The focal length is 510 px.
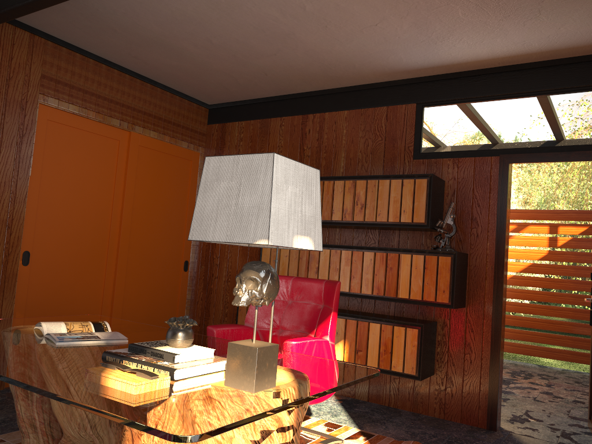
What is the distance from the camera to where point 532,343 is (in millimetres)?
12507

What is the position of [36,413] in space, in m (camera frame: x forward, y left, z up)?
(2.18, 1.10, -0.81)

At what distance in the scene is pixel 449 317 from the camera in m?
3.76

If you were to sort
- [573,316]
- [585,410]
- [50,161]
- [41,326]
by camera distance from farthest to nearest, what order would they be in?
[573,316] → [585,410] → [50,161] → [41,326]

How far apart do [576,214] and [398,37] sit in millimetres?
4130

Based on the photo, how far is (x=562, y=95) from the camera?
11.6 feet

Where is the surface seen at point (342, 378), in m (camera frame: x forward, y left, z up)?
(1.90, -0.17, -0.58)

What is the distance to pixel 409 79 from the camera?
4102 millimetres

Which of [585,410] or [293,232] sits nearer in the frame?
[293,232]

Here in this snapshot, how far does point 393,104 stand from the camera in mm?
4175

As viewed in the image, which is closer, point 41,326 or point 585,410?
point 41,326

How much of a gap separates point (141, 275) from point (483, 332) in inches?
115

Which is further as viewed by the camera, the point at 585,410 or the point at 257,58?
the point at 585,410

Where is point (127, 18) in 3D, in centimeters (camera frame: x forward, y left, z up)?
(342, 112, 136)

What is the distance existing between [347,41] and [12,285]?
9.51ft

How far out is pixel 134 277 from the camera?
4.56m

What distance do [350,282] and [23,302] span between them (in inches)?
94.5

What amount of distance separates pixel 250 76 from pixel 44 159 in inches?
69.1

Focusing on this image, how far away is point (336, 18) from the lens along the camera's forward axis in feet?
10.5

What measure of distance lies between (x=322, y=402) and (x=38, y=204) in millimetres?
2604

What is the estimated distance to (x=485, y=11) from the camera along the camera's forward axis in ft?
9.74

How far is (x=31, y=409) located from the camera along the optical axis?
2.19 meters

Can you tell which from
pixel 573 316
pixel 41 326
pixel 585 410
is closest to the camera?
pixel 41 326
